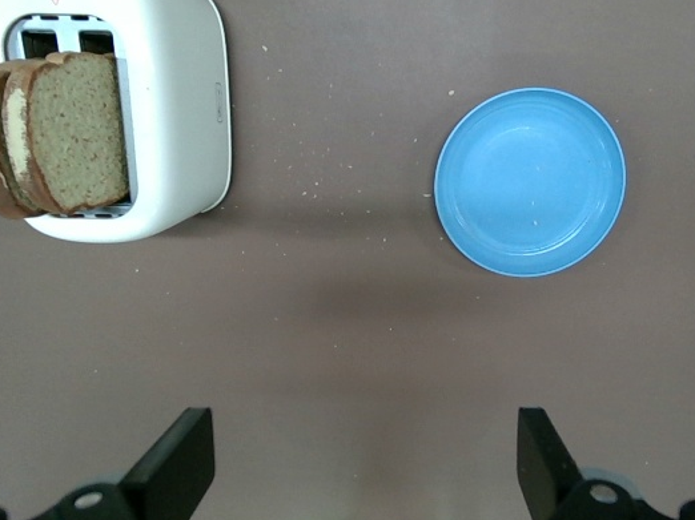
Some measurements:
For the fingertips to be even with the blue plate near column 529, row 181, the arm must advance 39.4 centimetres.
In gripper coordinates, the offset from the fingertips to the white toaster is 16.6 centimetres left, 16.2 centimetres up and 26.9 centimetres forward.
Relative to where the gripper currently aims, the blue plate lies 14.7 centimetres right and 7.3 centimetres up.
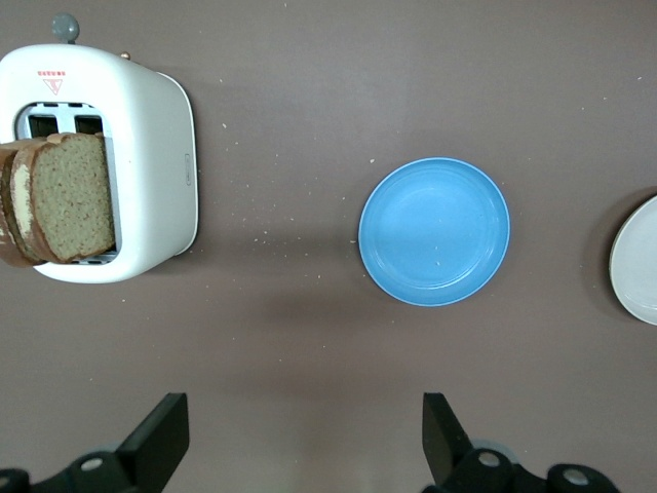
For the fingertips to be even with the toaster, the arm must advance 22.0 centimetres.
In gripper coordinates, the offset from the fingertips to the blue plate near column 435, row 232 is 15.0 centimetres right, 5.4 centimetres up and 38.0 centimetres forward.
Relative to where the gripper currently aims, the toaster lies 17.7 centimetres left and 10.5 centimetres up.
